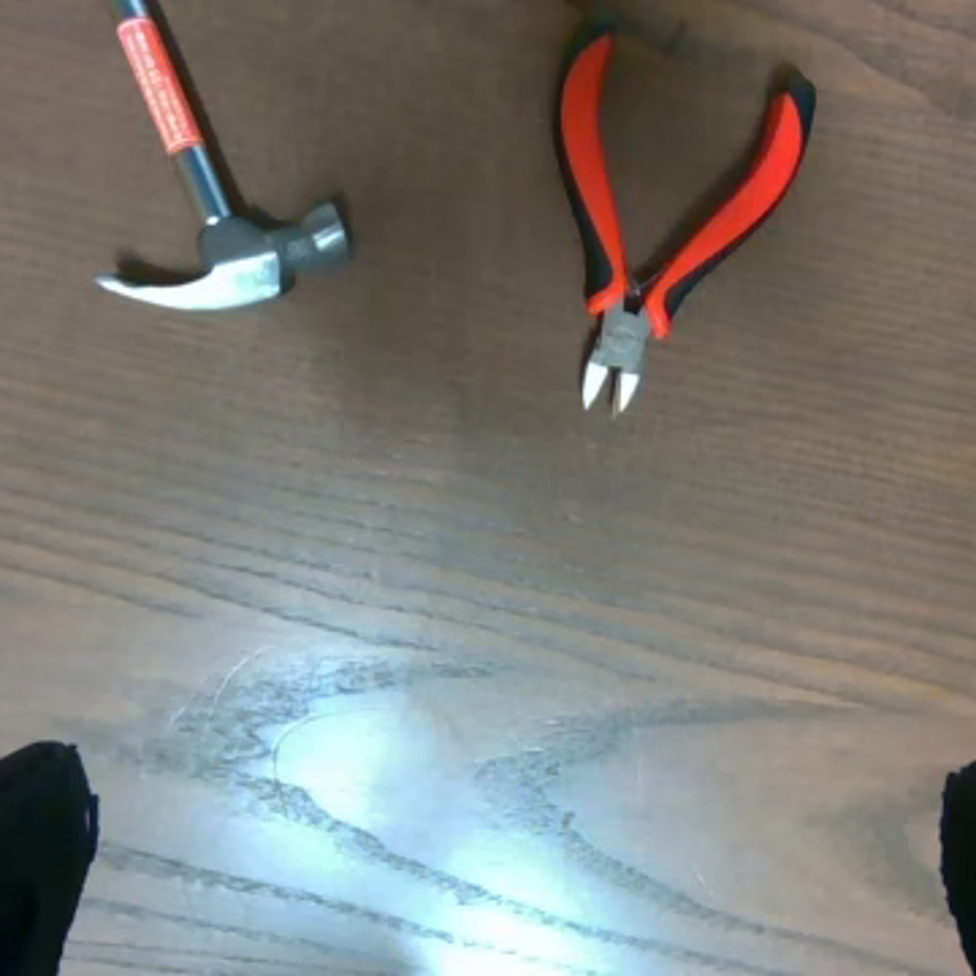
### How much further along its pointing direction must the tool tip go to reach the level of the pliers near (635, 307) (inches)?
Around 7 in

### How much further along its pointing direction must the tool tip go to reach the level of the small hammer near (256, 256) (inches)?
Around 7 in

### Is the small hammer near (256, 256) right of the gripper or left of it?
Left

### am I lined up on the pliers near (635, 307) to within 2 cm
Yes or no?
No

